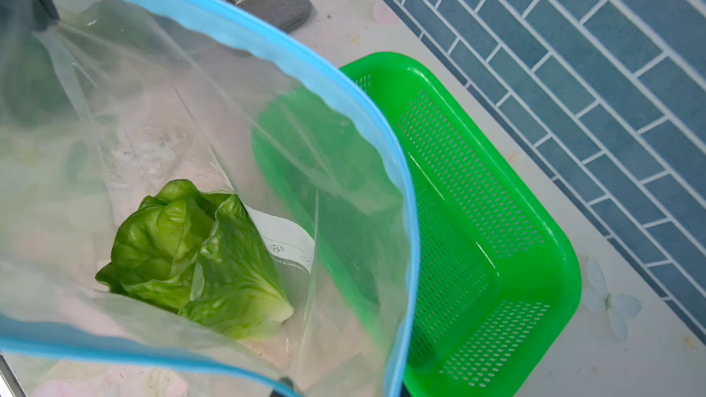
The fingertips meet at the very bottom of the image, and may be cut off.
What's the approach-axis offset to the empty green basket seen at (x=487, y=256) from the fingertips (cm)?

~32.2 centimetres

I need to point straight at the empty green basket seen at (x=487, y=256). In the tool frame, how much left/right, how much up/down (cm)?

Right by 22.4 centimetres, down by 17.9 centimetres

